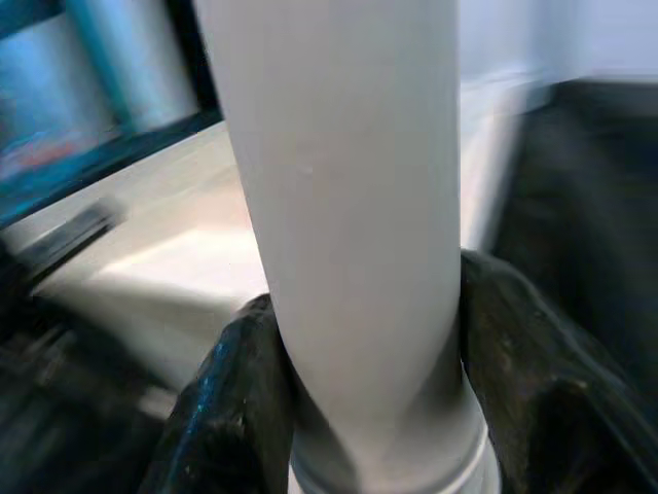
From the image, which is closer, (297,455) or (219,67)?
(219,67)

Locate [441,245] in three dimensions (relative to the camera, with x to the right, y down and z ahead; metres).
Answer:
(0.018, 0.001, 0.067)

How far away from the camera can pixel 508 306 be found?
67mm

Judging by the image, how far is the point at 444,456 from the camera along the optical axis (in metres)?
0.076

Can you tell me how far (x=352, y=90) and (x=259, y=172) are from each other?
0.060 ft

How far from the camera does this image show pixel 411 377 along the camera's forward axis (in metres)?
0.073

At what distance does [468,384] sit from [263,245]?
4.8 cm

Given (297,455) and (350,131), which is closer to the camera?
(350,131)

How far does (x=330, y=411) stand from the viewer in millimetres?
76

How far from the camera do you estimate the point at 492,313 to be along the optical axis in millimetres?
69

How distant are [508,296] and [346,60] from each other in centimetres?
4.5

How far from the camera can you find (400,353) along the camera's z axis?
2.76 inches

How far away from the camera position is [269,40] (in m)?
0.056

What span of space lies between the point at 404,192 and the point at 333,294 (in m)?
0.019

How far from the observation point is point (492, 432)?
66 millimetres

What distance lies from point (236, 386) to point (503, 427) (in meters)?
0.041

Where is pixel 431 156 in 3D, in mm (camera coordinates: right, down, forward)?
(15, -13, 62)

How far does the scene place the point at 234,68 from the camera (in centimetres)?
5.9

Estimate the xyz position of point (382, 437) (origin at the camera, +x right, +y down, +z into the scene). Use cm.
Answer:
(1.0, 3.6, 7.6)

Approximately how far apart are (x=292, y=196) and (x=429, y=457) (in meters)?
0.053
